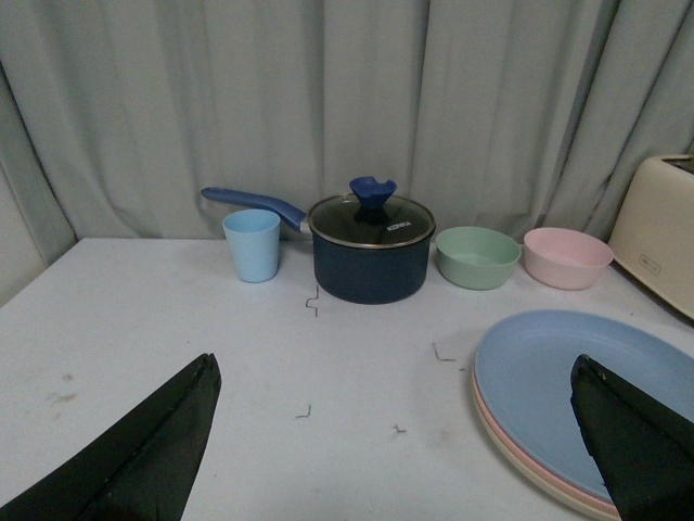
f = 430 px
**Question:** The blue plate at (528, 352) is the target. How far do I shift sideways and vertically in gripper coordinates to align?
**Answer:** right: 18.8 centimetres; down: 24.2 centimetres

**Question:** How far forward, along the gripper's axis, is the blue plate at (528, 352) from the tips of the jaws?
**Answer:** about 27.8 centimetres

